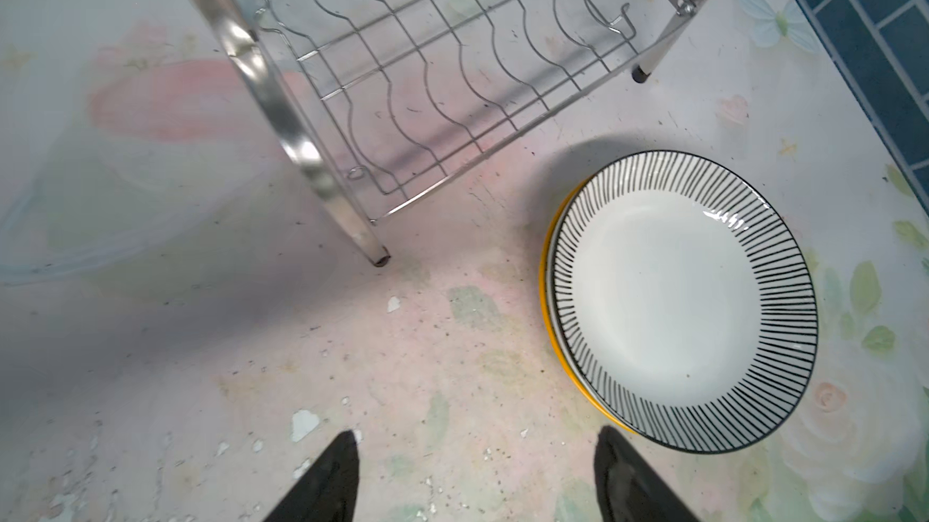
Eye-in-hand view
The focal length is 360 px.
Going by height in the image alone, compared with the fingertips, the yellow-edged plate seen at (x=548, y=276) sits higher.
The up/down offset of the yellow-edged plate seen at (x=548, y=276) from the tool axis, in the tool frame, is 5 cm down.
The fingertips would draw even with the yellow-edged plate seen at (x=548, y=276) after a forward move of 15 cm.
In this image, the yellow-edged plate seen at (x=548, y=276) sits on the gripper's right.
